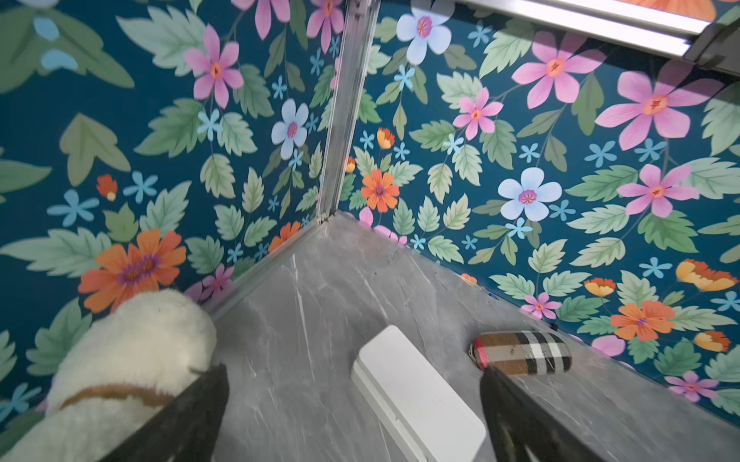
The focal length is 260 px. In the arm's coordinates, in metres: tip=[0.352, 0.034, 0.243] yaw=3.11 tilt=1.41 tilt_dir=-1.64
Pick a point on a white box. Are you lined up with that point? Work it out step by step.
White box: pixel (417, 395)
Spot straight below the gripper: below the image
Offset right in the image ≈ 0.112 m
Offset up in the image ≈ 0.079 m
Image right, in the arm's axes = (cos(yaw), sin(yaw)) = (cos(3.11), sin(3.11)) = (-1.000, 0.032)
Image up, in the arm's axes = (-sin(yaw), cos(yaw)) = (-0.032, -1.000)
Move = offset right · image right + offset up · image up = 0.112 · (-1.000, 0.032) + 0.079 · (-0.032, -1.000) = (-0.115, -0.075) m
New position = tip + move = (0.352, 0.034) + (-0.115, -0.075) = (0.237, -0.041) m
Distance to move = √((-0.115)² + (-0.075)²) = 0.137 m
Lined up (within 0.02 m)? 0.137 ≥ 0.02, so no
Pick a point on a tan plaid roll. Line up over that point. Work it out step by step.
Tan plaid roll: pixel (521, 351)
Spot straight below the gripper: below the image
Offset right in the image ≈ 0.289 m
Offset up in the image ≈ 0.155 m
Image right, in the arm's axes = (cos(yaw), sin(yaw)) = (cos(3.11), sin(3.11)) = (-1.000, 0.032)
Image up, in the arm's axes = (-sin(yaw), cos(yaw)) = (-0.032, -1.000)
Move = offset right · image right + offset up · image up = 0.289 · (-1.000, 0.032) + 0.155 · (-0.032, -1.000) = (-0.294, -0.146) m
New position = tip + move = (0.352, 0.034) + (-0.294, -0.146) = (0.058, -0.112) m
Distance to move = √((-0.294)² + (-0.146)²) = 0.328 m
Lined up before the move (within 0.02 m)? 0.328 ≥ 0.02, so no
